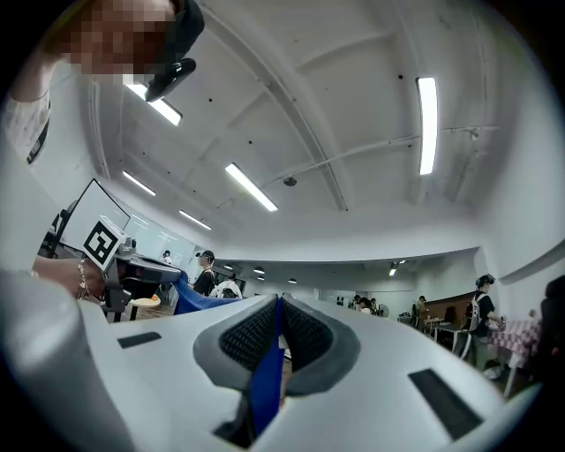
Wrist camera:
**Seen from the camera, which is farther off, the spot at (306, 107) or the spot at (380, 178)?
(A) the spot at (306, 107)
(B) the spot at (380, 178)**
B

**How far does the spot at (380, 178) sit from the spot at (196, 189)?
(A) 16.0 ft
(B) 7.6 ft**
A

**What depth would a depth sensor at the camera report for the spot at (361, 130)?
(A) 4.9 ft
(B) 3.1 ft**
A

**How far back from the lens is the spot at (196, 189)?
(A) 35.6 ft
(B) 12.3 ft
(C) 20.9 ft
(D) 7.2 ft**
B

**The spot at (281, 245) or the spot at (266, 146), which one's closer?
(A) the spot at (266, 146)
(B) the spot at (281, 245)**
A

